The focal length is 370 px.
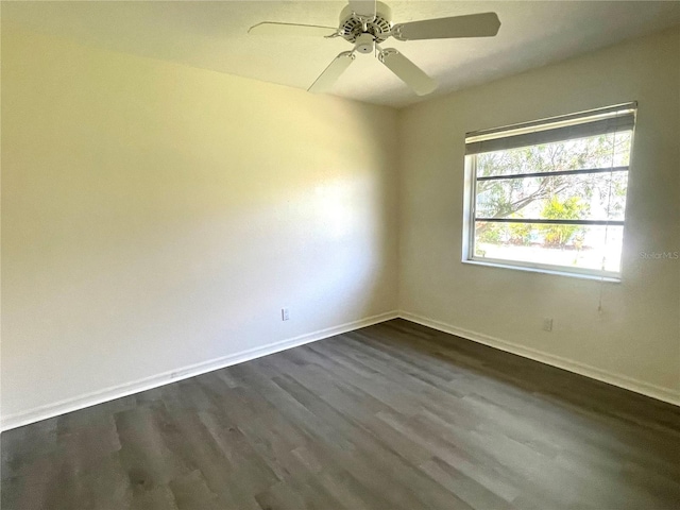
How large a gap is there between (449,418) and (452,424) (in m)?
0.07

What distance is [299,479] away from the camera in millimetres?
1881

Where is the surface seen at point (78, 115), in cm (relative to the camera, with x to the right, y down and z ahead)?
(-173, -92, 245)

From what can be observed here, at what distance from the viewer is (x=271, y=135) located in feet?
10.8

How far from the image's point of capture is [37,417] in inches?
96.8

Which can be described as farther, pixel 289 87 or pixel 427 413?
pixel 289 87

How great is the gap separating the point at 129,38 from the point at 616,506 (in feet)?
12.0

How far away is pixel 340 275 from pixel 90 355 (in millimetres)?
2258

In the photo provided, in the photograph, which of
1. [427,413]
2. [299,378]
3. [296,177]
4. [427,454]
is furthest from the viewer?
[296,177]

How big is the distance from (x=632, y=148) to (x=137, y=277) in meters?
3.66

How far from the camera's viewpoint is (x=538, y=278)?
3.16 metres

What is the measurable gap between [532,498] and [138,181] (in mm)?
3055

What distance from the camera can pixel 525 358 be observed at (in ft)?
10.6

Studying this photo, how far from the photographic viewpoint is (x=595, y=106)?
271cm

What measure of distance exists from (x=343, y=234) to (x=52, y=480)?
9.42 ft

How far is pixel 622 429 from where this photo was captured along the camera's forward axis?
2.22 m

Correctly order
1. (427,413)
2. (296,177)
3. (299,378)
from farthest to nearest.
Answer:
1. (296,177)
2. (299,378)
3. (427,413)

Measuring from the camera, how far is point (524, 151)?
10.7 ft

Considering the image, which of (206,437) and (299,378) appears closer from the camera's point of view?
(206,437)

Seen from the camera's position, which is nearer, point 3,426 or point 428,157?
point 3,426

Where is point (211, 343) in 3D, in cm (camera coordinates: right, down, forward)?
(-109, 76, 317)

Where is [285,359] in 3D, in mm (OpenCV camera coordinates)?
(-495, 946, 3350)

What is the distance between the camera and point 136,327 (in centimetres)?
279
